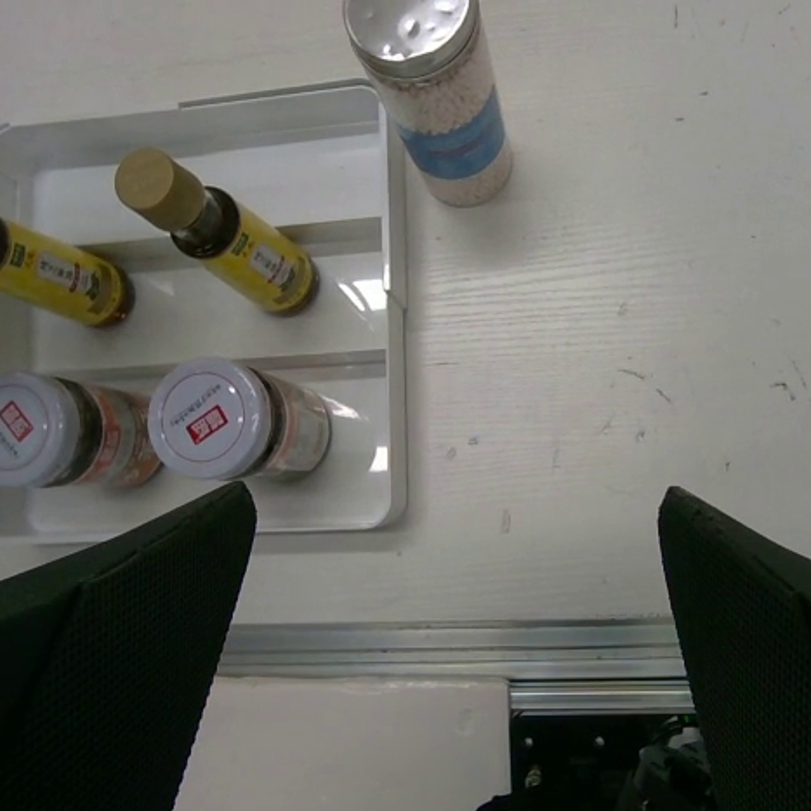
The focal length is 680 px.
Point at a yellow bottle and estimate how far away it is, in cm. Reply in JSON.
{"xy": [210, 226], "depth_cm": 31.9}
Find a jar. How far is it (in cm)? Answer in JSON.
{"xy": [226, 421], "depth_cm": 33.0}
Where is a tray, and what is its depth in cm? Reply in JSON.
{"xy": [311, 157], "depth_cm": 44.1}
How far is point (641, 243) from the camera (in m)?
0.408
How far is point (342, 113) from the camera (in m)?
0.428
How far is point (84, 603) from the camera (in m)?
0.089
